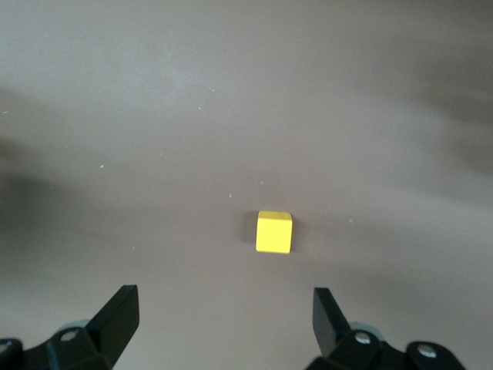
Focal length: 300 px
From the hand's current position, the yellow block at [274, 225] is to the right.
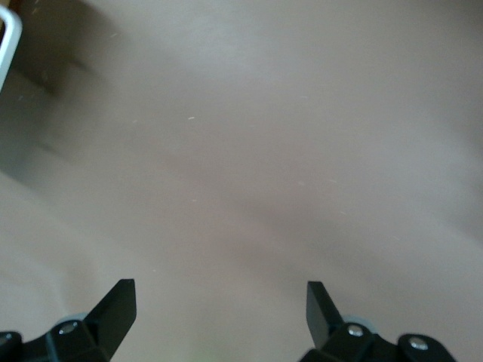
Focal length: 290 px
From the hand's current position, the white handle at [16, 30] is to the left.
